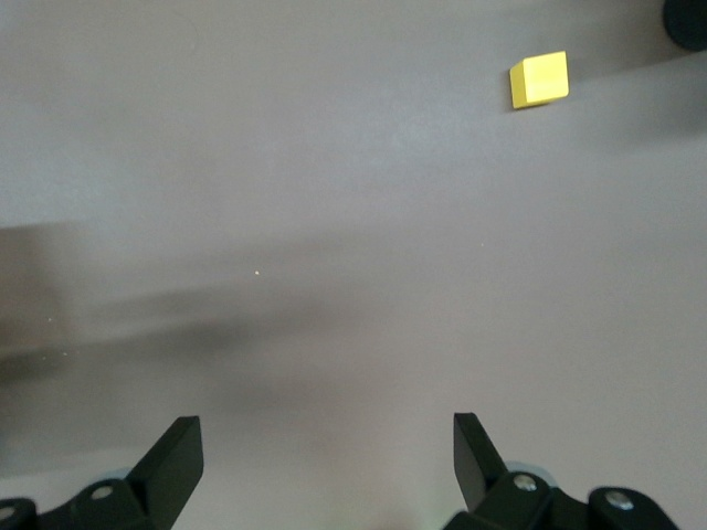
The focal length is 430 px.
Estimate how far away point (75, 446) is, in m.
0.65
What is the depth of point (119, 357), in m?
0.62
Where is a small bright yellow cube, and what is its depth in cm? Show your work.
Location: (538, 77)
Opposite edges: (535, 56), (543, 102)
Size in pixels = √((543 - 535)² + (102 - 56)²) = 47 px
Actual size ≈ 5.4 cm
Distance from the camera = focal length × actual size / size in pixels = 430 × 5.4 / 47 = 49.4 cm
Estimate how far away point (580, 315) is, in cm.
59.4
